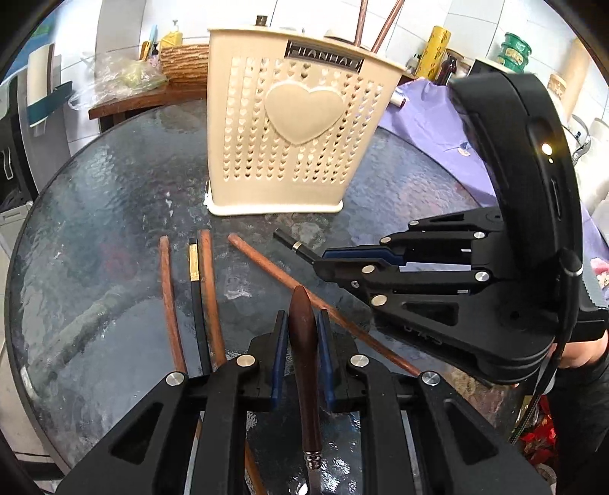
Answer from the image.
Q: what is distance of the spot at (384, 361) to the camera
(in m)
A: ~0.144 m.
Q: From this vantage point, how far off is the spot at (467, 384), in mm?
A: ~139 mm.
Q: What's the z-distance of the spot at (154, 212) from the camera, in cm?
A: ~18.3 cm.
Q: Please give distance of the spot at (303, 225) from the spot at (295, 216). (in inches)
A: ~0.5 in.
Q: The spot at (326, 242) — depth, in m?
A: ~0.204 m.
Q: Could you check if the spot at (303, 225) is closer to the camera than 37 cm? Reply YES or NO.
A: YES.
